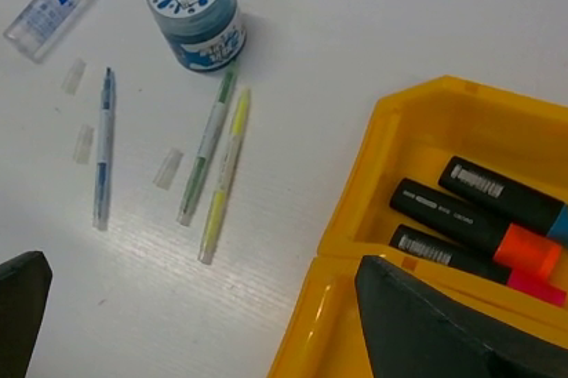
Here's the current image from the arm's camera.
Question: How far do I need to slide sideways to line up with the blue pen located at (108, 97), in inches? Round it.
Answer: Left 4 in.

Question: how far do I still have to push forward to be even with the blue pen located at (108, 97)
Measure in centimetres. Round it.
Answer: About 28 cm.

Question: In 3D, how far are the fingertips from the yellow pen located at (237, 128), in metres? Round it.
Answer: About 0.28 m.

